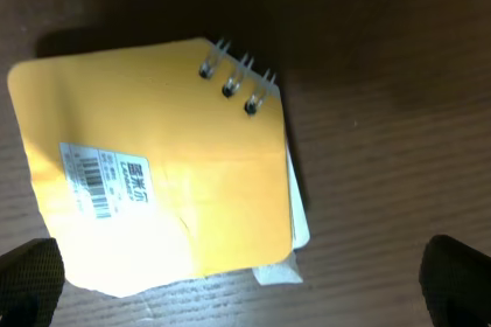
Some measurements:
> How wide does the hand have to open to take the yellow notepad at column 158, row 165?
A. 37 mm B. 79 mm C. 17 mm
B
